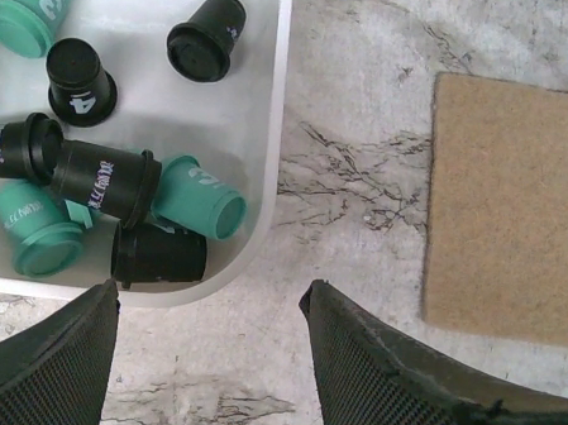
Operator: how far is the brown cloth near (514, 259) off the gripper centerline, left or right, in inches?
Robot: Should be 6.5 inches to the right.
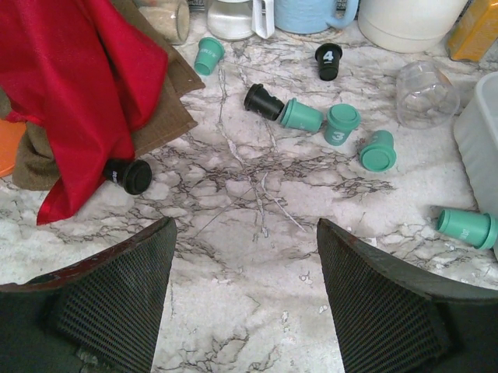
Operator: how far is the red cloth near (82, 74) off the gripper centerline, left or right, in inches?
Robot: Should be 5.7 inches to the left.
